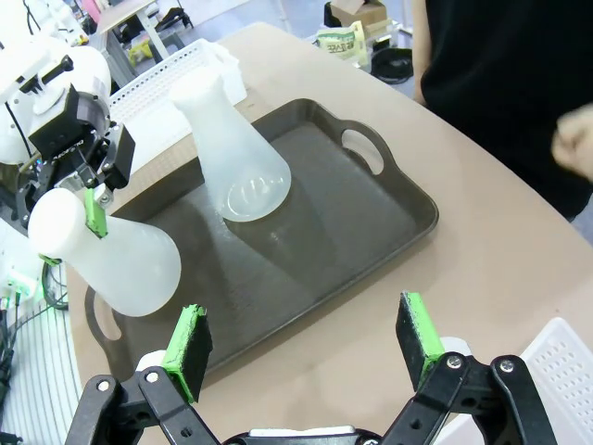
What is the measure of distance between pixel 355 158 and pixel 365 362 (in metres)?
0.242

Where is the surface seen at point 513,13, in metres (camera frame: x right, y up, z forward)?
(0.228, 0.228, 0.249)

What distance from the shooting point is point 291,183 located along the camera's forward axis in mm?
414

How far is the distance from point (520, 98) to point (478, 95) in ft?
0.197

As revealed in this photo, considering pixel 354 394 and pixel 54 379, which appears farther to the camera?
pixel 54 379

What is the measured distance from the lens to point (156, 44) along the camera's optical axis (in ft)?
7.134

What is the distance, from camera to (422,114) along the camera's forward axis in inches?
16.93

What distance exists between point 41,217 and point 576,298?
48.0cm

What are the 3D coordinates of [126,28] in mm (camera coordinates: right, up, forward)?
(-2513, 2946, 3867)

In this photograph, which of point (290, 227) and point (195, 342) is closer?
point (195, 342)

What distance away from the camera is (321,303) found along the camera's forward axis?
30.7 centimetres

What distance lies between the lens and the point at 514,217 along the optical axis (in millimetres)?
315

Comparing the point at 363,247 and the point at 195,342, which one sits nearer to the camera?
the point at 195,342

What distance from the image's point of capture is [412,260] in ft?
1.067

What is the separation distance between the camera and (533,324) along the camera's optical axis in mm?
254

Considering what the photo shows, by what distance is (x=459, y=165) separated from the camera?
36.9 centimetres

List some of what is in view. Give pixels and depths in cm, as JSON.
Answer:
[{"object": "tray", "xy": [370, 212], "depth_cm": 36.2}, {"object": "held flask", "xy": [121, 265], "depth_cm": 25.9}]

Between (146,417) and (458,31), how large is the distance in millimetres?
453
